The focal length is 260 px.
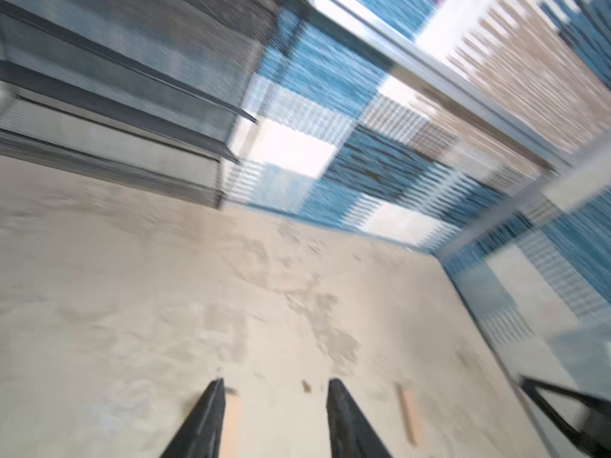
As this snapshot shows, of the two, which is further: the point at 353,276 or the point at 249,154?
the point at 353,276

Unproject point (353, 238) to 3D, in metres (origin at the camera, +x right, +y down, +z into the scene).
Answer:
(0.125, 0.022, 0.724)

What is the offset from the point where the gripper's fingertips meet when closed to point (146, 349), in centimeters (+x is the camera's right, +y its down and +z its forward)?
(-19.9, 10.1, 22.8)

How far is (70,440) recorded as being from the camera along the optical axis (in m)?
0.243

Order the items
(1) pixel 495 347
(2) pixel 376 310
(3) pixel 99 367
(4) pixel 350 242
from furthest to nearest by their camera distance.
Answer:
(1) pixel 495 347 → (4) pixel 350 242 → (2) pixel 376 310 → (3) pixel 99 367

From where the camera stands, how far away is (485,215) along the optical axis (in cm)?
83.7

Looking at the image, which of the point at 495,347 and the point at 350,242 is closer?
the point at 350,242

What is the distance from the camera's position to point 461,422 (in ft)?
1.773

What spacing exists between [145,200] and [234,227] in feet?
0.564

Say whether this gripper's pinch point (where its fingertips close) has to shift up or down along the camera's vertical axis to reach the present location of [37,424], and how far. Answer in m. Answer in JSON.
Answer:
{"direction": "down", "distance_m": 0.138}

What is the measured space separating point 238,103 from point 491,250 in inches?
32.11

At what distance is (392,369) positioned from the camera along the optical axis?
525 mm

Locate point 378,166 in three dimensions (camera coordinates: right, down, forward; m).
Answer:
(0.166, -0.137, 0.619)

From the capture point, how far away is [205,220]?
493mm

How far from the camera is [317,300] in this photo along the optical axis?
524 millimetres

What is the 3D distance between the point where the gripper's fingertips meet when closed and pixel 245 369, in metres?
0.326

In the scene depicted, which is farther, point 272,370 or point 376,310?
point 376,310

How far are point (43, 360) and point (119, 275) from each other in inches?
4.74

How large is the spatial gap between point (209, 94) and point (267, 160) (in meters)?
0.165

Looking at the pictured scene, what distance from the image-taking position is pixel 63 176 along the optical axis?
15.32 inches

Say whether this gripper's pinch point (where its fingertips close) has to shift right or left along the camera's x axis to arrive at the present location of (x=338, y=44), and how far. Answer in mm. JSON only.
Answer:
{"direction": "right", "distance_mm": 62}

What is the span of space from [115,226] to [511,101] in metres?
0.773

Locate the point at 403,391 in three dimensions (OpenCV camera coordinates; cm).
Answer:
(17.7, 27.9, 50.7)

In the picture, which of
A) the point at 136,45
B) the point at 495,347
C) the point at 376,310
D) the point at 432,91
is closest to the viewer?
the point at 136,45

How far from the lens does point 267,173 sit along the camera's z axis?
1.838 ft

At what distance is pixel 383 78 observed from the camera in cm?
46.9

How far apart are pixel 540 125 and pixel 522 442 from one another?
625 mm
